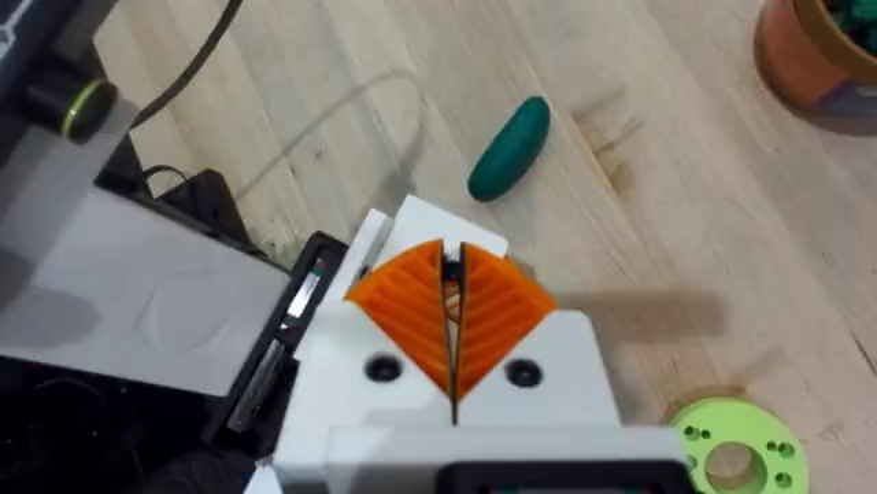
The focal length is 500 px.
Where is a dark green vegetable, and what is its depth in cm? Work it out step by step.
Location: (510, 155)
Edge pixels: (476, 199), (547, 105)
Span in pixels = sqrt((547 - 476)^2 + (199 - 105)^2) = 118 px
Physical span: about 8.9 cm
Depth = focal length * physical span / span in pixels = 500 * 8.9 / 118 = 37.7 cm
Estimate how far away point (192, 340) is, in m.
0.184
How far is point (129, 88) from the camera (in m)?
0.473
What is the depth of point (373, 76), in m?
0.430
